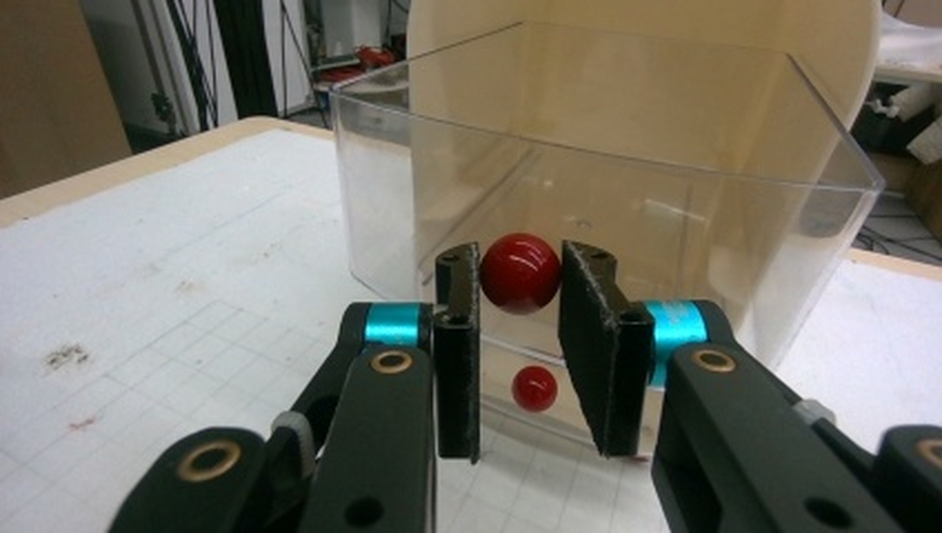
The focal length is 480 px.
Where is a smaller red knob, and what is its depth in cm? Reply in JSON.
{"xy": [534, 389], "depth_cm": 17.8}
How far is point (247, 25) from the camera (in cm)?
116.2
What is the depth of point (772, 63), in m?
0.242
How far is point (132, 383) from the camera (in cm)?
24.4
